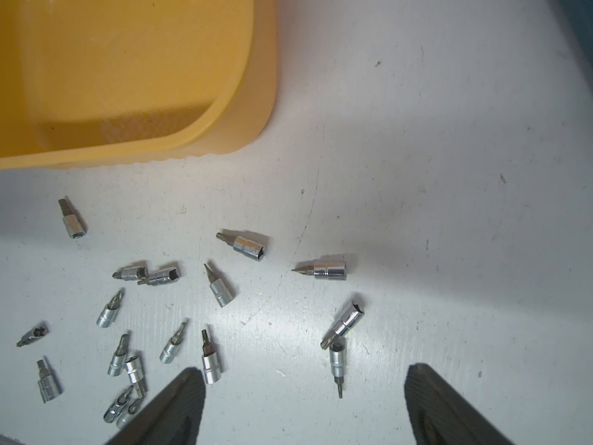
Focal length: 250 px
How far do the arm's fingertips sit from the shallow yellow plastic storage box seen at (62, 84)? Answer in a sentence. The shallow yellow plastic storage box seen at (62, 84) is located 26.9 cm from the end effector's fingertips.
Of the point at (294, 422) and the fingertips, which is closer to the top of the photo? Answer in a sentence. The fingertips are closer to the top edge than the point at (294, 422).
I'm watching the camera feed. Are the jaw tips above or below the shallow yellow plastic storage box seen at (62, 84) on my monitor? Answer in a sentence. The jaw tips appear below the shallow yellow plastic storage box seen at (62, 84) in the frame.
